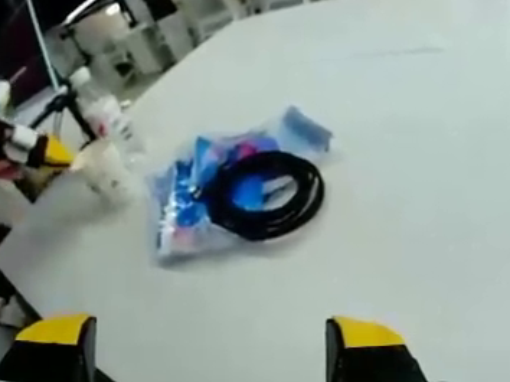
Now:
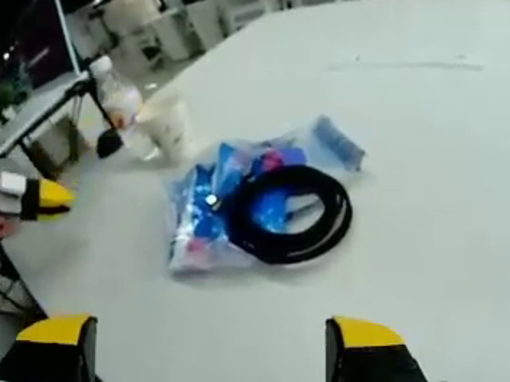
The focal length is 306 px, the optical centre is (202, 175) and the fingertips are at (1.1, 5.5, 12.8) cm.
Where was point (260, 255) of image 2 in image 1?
[241, 233]
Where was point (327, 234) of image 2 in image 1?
[302, 208]
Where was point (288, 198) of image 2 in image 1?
[264, 181]
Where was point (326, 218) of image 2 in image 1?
[300, 194]
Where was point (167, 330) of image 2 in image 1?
[160, 313]
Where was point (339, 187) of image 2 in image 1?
[310, 167]
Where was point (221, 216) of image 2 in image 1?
[202, 203]
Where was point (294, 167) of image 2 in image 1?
[267, 154]
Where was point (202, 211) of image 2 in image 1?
[184, 201]
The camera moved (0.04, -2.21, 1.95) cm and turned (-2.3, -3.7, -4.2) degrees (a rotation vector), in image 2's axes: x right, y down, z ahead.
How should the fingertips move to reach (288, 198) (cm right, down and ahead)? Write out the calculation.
Match in image 1: (264, 181)
Lens distortion: small
Corrected for the turn = (264, 181) rotated by (2.3, 3.7, 4.2) degrees = (285, 174)
Disparity in y = 174 - 198 = -24 px
Pixels from centre = 174 - 175 = -1 px
Depth = (focal length * move down - pixels from centre * move ahead) / disparity = (306 * (-2.21) - (-1) * 1.95) / (-24) = (-676.26 - (-1.95)) / (-24) = -674.31 / (-24) = 28.1 cm
Right of the camera: about 8.1 cm
Down from the camera: about 2.2 cm
From the fingertips = (right, down, depth) - fingertips = (8.1, 2.2, 28.1) - (1.1, 5.5, 12.8) = (7.0, -3.3, 15.3) cm
If I closed now, would that point be between the fingertips? no
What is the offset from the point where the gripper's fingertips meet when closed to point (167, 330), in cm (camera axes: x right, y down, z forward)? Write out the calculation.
Match in image 1: (160, 313)
Lens distortion: too large to triangulate
Depth by eye: about 23.3 cm
Right of the camera: about -2.9 cm
Down from the camera: about 13.1 cm
From the fingertips = (right, down, depth) - fingertips = (-2.9, 13.1, 23.3) - (1.1, 5.5, 12.8) = (-4.0, 7.6, 10.5) cm
If I closed now, would that point be between the fingertips? no
